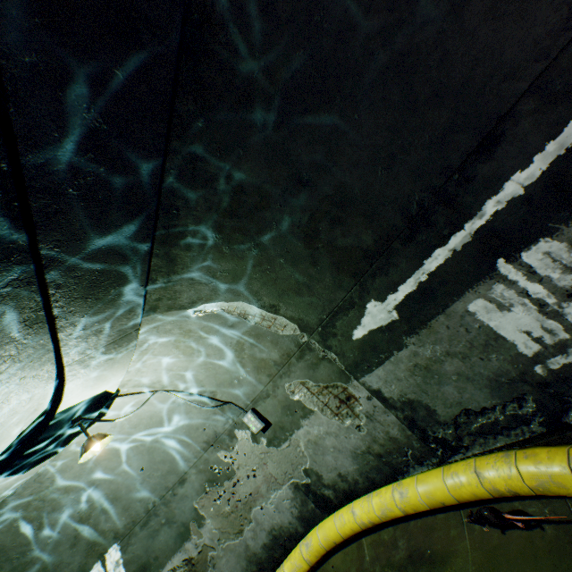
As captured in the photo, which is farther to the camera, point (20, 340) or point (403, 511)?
point (403, 511)

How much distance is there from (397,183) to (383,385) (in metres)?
2.74

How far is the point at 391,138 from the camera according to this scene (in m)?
2.50

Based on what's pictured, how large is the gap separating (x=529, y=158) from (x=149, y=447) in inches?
274

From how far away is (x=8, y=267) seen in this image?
6.00 ft

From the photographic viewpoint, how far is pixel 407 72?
7.15 feet

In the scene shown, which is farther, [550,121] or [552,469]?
[552,469]

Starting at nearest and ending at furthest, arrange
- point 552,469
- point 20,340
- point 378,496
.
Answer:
point 20,340, point 552,469, point 378,496

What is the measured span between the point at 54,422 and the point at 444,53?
5417 mm

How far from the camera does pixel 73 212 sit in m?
1.81

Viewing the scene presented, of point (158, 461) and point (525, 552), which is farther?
point (158, 461)

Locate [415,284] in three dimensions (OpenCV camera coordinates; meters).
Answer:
(1.45, -0.02, 3.20)

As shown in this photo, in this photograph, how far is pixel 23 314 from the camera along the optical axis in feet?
7.09

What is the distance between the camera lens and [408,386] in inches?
150

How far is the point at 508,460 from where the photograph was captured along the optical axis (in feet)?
9.91

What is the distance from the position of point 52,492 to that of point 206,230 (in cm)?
524

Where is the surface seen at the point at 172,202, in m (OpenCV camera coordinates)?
(-0.99, -0.73, 2.49)

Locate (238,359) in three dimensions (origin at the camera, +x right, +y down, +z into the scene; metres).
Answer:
(-0.84, 1.29, 5.02)

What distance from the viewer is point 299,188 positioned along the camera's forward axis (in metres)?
2.83

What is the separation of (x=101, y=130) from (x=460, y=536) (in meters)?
5.39

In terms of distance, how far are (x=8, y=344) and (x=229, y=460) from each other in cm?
484

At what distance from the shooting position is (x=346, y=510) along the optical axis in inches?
189

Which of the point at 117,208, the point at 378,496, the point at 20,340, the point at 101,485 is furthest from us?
the point at 101,485
